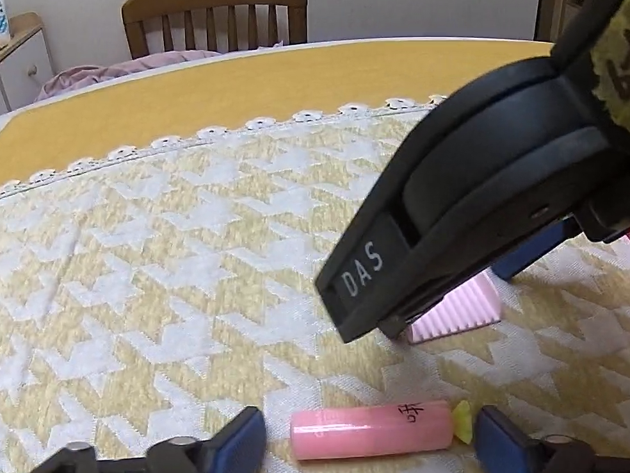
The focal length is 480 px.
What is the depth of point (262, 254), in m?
0.229
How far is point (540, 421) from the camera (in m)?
0.167
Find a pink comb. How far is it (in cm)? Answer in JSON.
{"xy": [468, 306], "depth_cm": 20.1}
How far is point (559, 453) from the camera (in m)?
0.096
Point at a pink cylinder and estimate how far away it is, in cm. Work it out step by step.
Location: (401, 428)
Endpoints: (290, 437), (452, 424)
Size in pixels = √((452 - 290)² + (437 - 424)²) = 163 px
Actual size ≈ 5.3 cm
Distance = focal length × actual size / size in pixels = 480 × 5.3 / 163 = 15.6 cm
